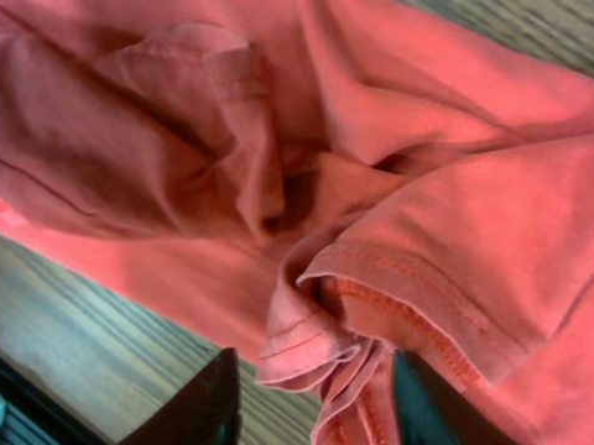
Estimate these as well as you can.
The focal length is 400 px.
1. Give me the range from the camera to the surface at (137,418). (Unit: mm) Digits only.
273
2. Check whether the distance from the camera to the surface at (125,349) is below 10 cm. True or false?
False
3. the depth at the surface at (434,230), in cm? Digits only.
12.5
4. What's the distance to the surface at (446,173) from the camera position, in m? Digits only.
0.124
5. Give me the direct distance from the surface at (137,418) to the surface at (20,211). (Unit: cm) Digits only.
16.7
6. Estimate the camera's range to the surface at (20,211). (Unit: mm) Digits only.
175
